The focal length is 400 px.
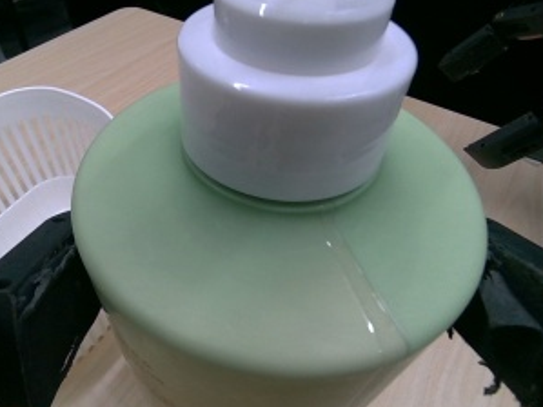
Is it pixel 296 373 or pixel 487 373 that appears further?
pixel 487 373

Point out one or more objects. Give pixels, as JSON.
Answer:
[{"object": "bottle", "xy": [280, 280]}]

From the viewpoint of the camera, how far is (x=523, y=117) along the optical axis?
247 mm

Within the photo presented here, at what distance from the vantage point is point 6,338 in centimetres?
5.7

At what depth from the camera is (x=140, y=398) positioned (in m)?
0.209

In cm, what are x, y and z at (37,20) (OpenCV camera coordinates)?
(-114.5, -89.6, 181.2)

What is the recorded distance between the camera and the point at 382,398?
22.7 cm

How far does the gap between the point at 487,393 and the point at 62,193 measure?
0.982 feet

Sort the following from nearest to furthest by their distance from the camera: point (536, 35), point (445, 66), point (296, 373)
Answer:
point (296, 373)
point (536, 35)
point (445, 66)

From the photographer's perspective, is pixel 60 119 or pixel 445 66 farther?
pixel 445 66

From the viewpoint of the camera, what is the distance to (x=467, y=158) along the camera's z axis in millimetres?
385

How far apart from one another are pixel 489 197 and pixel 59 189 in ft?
1.132

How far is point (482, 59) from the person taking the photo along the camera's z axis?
0.309 m

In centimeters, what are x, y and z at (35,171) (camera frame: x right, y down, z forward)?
(-16.5, -2.2, 25.9)

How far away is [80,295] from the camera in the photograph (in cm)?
7.3

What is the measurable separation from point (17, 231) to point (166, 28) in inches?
14.43

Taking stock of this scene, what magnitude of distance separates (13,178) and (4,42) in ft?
5.896

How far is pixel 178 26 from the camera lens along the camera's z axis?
0.520m
